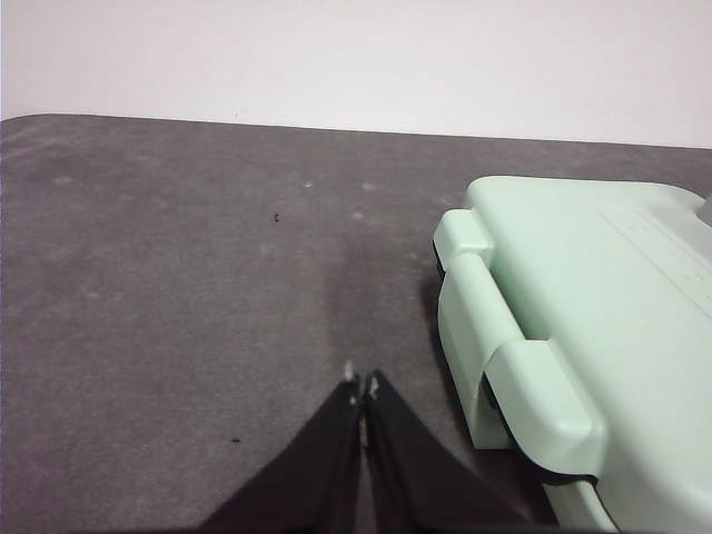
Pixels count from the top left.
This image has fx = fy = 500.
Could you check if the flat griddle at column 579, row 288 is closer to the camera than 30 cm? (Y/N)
Y.
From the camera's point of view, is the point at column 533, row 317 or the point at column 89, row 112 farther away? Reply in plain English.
Comparing the point at column 533, row 317 and the point at column 89, row 112, the more distant object is the point at column 89, row 112.
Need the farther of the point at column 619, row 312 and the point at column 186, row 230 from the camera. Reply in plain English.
Ranking the point at column 619, row 312 and the point at column 186, row 230 by depth, the farther comes out as the point at column 186, row 230.
